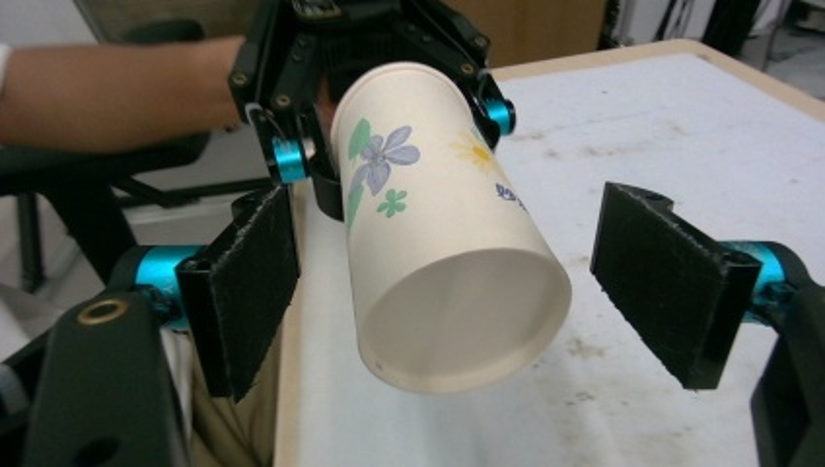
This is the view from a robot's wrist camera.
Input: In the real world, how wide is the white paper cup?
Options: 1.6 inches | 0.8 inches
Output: 1.6 inches
